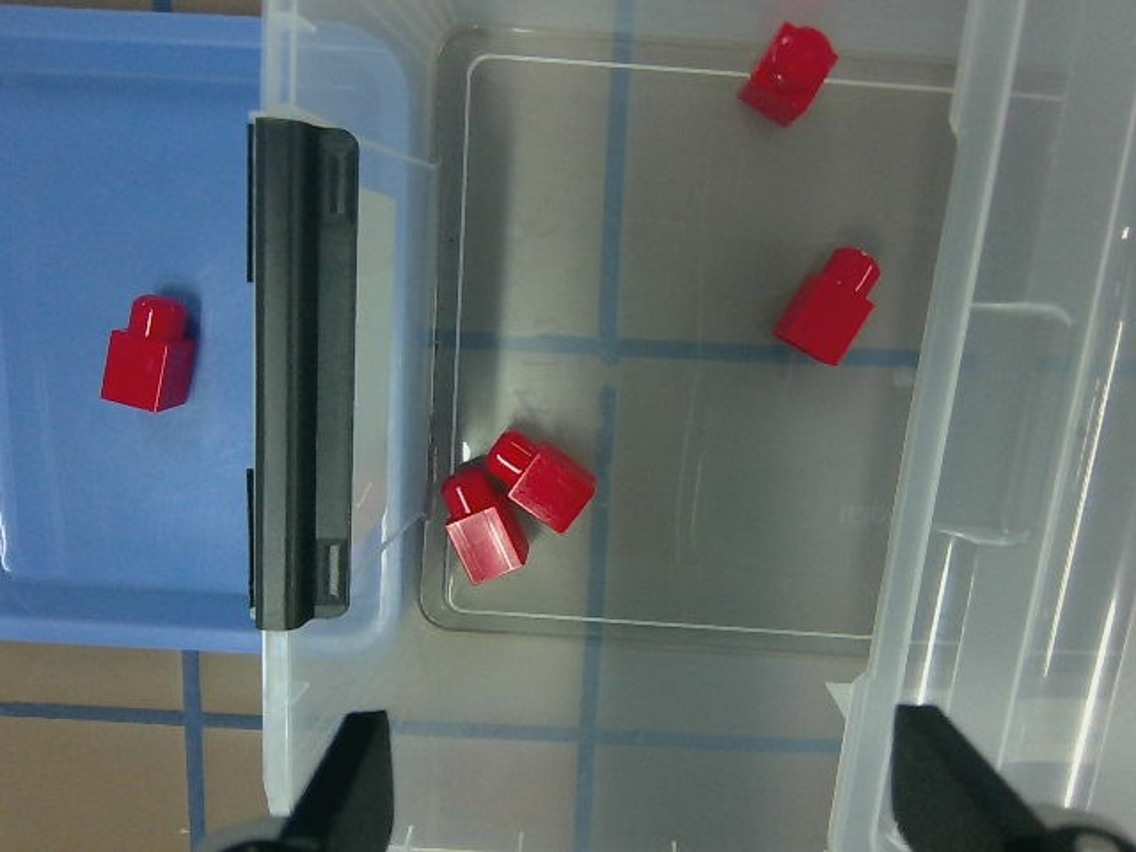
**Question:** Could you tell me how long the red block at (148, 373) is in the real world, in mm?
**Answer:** 60

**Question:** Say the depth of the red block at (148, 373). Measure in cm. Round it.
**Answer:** 43

